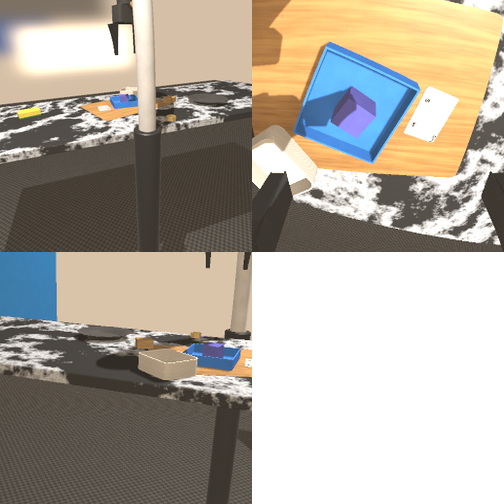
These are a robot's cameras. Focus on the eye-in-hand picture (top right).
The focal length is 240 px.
Input: What is the distance between the block at (x=353, y=112) and the tray at (x=367, y=83), measured point to point in centimetres? Answer in JSON.
Output: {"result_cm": 5.1}
Input: I want to know how far the card at (x=430, y=114) is from the spot at pixel (x=407, y=37). I need it in centimetres. Answer in JSON.
Output: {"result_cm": 12.2}
Input: Give me the depth of the block at (x=353, y=112). I need it in centimetres. Answer in JSON.
Output: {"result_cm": 30.8}
